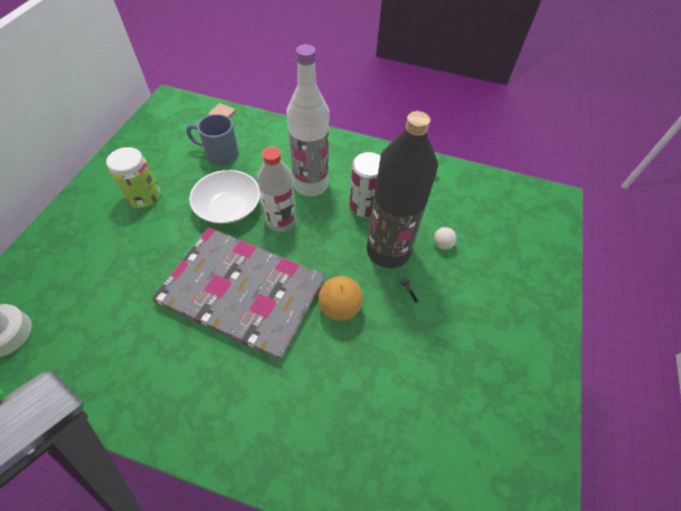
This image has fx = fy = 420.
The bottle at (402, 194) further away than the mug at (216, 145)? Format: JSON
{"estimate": false}
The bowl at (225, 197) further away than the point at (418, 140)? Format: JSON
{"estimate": true}
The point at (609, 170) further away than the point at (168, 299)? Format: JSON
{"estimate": true}
